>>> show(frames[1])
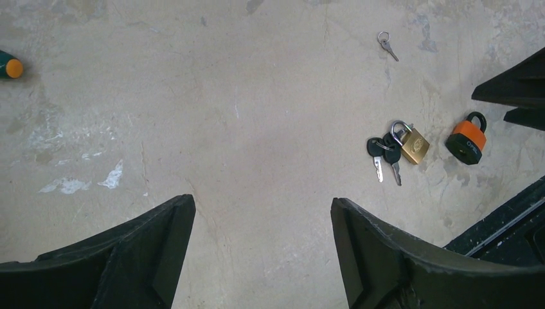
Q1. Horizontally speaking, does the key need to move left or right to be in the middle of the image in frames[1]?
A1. Left.

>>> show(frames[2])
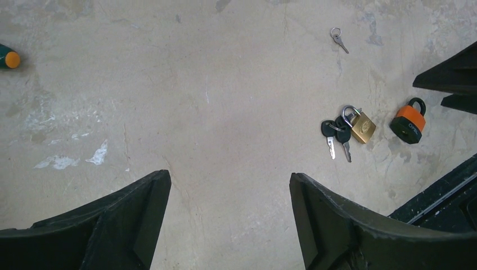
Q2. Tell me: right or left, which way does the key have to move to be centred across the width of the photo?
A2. Left.

